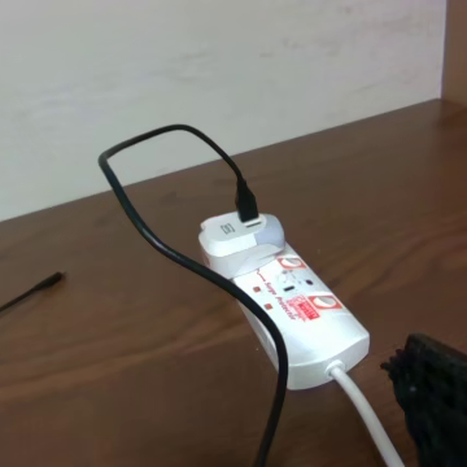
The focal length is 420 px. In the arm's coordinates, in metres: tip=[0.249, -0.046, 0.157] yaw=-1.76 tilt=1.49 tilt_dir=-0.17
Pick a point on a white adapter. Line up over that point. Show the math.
White adapter: at (249, 253)
Going straight down, the gripper lands: below the picture
Error right in the picture: about 0.039 m
Error up in the picture: about 0.226 m
Picture right, in the arm's axes = (cos(yaw), sin(yaw)) = (cos(-1.76), sin(-1.76)) = (-0.188, -0.982)
Picture up, in the arm's axes = (-sin(yaw), cos(yaw)) = (0.982, -0.188)
Move = error right * picture right + error up * picture up = 0.039 * (-0.188, -0.982) + 0.226 * (0.982, -0.188) = (0.215, -0.081) m
Goal = tip + move = (0.249, -0.046) + (0.215, -0.081) = (0.464, -0.127) m
Distance to move = sqrt(0.215^2 + (-0.081)^2) = 0.230 m
Lined up before moving (within 0.02 m)? 0.230 >= 0.02, so no
